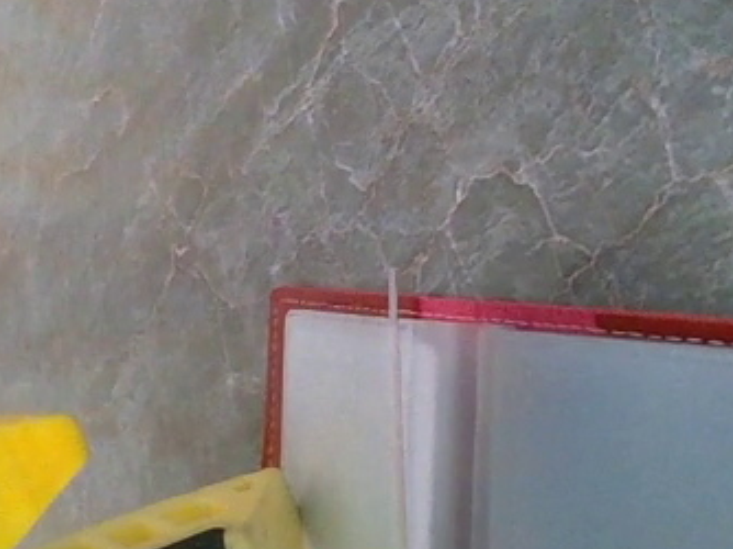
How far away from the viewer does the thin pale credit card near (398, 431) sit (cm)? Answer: Depth: 14.8 cm.
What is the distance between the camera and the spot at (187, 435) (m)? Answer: The camera is 0.254 m from the spot at (187, 435).
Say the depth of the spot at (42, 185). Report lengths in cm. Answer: It's about 40.3 cm away.
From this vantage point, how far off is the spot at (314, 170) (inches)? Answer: Depth: 7.5 in.
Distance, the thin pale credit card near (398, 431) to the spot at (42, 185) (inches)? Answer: About 12.0 in apart.
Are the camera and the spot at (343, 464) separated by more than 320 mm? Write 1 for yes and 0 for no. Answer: 0
